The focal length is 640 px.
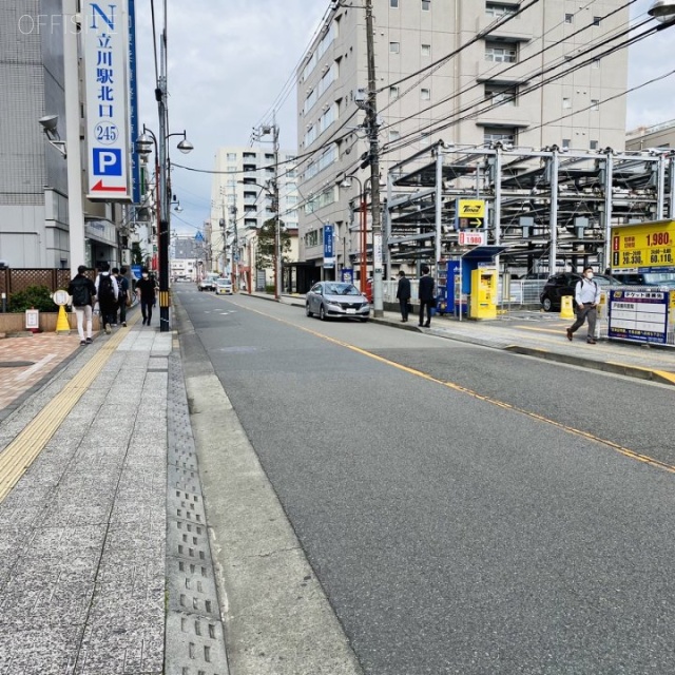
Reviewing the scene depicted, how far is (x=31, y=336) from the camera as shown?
16266mm

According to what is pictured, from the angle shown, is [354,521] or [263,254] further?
[263,254]

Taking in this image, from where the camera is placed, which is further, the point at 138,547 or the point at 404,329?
the point at 404,329

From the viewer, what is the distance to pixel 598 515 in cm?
456

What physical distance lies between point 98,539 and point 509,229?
40090 millimetres

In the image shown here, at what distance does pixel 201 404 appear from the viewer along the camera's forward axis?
28.9 feet

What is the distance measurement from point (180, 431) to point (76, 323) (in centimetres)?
1192

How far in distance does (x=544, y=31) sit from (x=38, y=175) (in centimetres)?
4714

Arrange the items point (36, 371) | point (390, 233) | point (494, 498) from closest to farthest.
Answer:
point (494, 498)
point (36, 371)
point (390, 233)

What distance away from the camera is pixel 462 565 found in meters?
3.79

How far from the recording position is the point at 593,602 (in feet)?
11.0

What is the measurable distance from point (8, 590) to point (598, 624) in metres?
2.98

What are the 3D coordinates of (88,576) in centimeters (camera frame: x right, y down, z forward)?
(-135, 129, 348)

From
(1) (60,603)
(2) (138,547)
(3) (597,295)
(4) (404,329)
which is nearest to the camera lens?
(1) (60,603)

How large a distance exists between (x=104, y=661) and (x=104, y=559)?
1.07 metres

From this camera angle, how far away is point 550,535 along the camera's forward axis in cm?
421

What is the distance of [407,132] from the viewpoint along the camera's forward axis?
5134 centimetres

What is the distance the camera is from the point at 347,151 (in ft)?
163

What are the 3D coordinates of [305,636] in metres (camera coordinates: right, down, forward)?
(-0.16, 1.45, 3.12)

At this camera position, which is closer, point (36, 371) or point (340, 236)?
point (36, 371)

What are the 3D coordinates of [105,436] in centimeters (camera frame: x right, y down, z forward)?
(-236, 100, 655)

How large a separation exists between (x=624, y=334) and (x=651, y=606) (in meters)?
12.9

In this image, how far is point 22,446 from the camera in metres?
6.07
